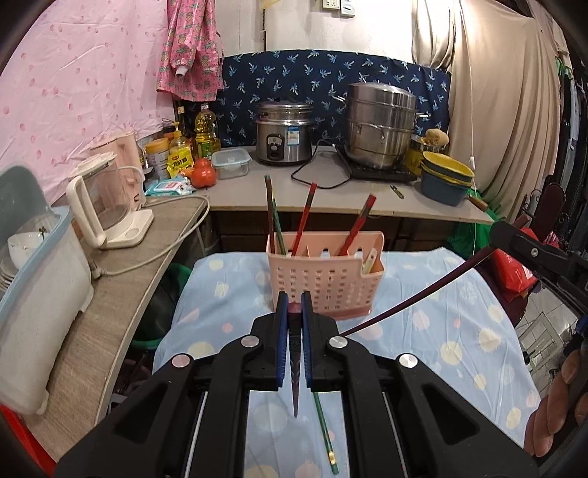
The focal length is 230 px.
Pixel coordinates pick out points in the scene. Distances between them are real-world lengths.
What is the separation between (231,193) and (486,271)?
3.912 ft

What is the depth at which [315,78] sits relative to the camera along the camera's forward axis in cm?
87.7

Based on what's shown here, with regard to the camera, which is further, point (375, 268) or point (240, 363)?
point (375, 268)

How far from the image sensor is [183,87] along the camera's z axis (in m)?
0.788

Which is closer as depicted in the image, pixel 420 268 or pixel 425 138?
pixel 420 268

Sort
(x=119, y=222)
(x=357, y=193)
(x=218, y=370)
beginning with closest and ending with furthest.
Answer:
(x=218, y=370), (x=119, y=222), (x=357, y=193)

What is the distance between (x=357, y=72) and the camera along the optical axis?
2.755 ft

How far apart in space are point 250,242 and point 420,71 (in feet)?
3.881

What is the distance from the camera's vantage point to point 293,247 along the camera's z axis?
0.367 m

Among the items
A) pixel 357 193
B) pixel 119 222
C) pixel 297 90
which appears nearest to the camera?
pixel 119 222

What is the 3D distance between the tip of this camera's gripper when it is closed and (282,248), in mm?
233

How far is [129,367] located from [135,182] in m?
0.523

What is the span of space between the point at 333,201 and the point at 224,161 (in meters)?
0.420

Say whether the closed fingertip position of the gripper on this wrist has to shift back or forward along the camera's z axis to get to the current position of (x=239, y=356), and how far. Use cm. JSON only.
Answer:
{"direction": "back", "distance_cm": 6.0}

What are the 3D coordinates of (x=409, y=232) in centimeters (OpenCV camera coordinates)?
(47.7, -2.5, 85.4)

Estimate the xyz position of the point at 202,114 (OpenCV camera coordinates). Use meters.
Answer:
(-0.381, -0.515, 0.782)

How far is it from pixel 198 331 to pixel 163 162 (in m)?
0.672

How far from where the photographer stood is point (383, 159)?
2.498 feet

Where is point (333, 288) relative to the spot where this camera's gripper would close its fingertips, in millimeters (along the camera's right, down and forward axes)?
(60, 42, 212)

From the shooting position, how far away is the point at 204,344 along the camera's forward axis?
33.9cm

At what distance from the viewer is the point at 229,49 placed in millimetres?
846

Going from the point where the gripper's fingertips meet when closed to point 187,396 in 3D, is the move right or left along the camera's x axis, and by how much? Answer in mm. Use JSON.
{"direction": "left", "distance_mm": 34}

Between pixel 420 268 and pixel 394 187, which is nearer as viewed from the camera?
pixel 420 268

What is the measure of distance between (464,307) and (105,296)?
747mm

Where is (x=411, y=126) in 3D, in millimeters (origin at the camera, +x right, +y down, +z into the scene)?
(440, -420, 692)

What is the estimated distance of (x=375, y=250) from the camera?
375 millimetres

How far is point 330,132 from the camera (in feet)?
3.587
